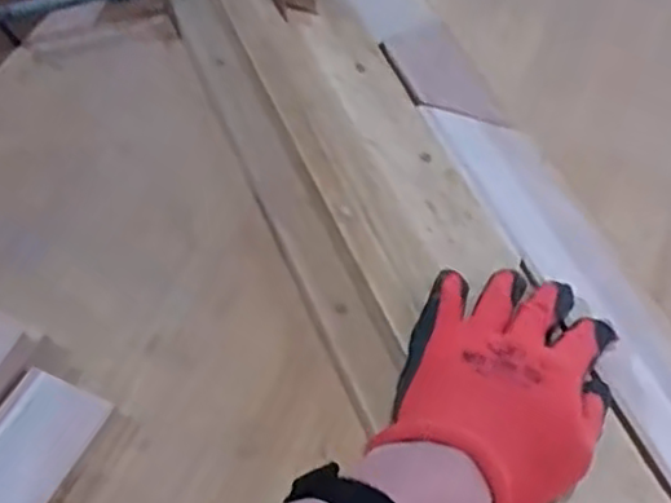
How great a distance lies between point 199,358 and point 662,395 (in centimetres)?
28.3

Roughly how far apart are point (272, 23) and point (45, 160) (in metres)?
0.198

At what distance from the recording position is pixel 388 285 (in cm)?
50.8

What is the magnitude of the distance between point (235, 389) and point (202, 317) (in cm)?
5.8

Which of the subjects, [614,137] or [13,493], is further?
[614,137]

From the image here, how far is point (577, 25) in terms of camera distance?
2.389 ft

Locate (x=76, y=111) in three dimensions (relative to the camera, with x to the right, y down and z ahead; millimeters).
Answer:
(-200, -108, 691)

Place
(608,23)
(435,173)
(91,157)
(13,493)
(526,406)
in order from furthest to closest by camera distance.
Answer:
(608,23) → (91,157) → (435,173) → (13,493) → (526,406)

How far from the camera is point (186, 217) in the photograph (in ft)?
2.011

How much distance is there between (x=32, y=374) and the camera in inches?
20.67

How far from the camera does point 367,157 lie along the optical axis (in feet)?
1.948

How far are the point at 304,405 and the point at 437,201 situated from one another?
0.165 meters

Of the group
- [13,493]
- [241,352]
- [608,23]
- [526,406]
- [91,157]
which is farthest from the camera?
[608,23]

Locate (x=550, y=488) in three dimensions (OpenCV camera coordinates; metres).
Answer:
(0.104, 0.114, 0.405)

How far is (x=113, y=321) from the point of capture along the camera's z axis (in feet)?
1.854

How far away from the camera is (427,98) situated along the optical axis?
65.5 cm

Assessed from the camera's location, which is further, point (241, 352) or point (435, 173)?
point (435, 173)

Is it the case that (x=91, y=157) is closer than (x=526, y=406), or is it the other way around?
(x=526, y=406)

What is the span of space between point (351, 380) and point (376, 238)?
3.54 inches

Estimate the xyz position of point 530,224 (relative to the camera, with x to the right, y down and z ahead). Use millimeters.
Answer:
(132, -18, 579)

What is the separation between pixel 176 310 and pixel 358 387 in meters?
0.138

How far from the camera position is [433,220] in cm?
56.6

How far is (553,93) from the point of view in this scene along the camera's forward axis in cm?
67.0
